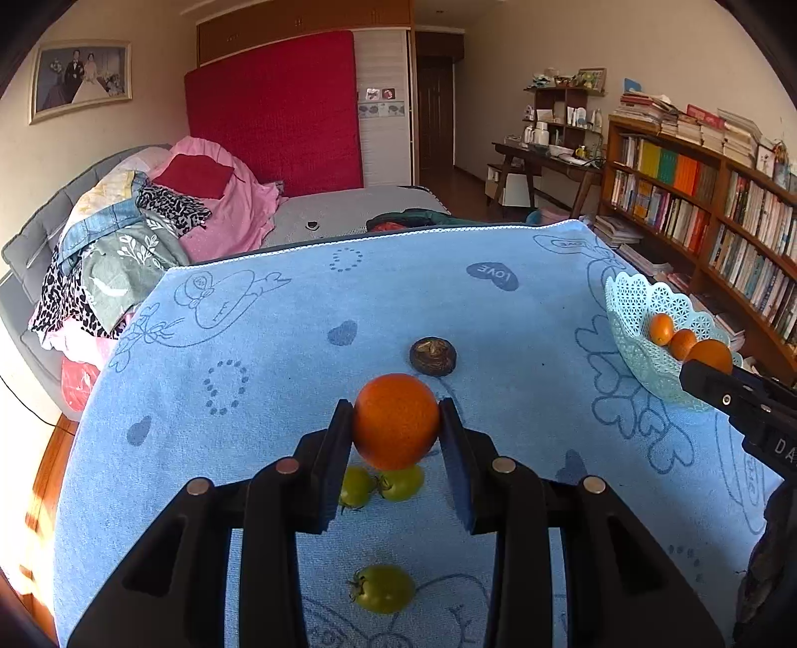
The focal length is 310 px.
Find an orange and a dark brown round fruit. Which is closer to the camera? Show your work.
Orange: pixel (397, 414), depth ≈ 10.3 cm
Dark brown round fruit: pixel (433, 356), depth ≈ 26.2 cm
Comparison: 10.3 < 26.2
Answer: orange
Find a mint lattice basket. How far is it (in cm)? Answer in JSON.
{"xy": [632, 300], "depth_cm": 30.0}
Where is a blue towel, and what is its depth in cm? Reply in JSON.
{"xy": [239, 356], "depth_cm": 28.5}
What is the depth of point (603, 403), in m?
0.23
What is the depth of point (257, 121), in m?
2.25
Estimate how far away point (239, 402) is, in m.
0.24
